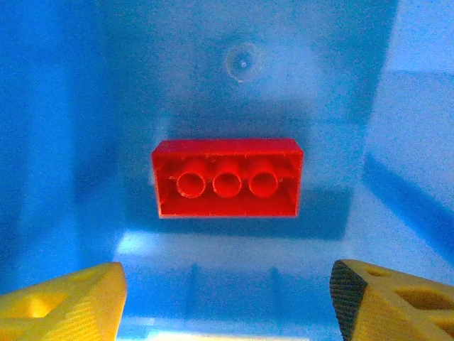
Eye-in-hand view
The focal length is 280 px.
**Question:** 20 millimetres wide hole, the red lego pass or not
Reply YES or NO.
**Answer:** NO.

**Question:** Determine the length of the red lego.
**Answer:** 65 millimetres.

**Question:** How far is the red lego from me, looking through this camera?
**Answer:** 122 millimetres.

